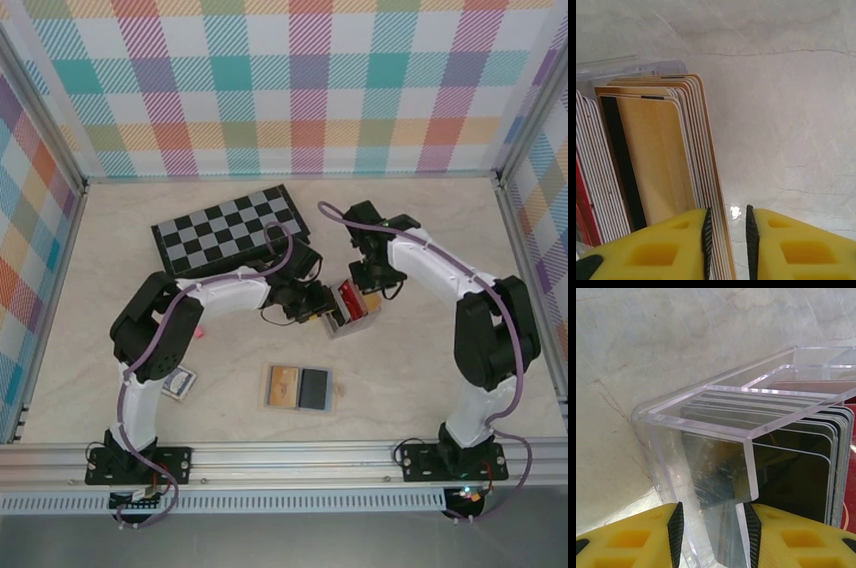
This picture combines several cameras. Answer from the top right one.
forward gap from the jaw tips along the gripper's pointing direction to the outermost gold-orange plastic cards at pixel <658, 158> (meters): 0.018
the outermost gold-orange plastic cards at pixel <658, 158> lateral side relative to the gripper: left
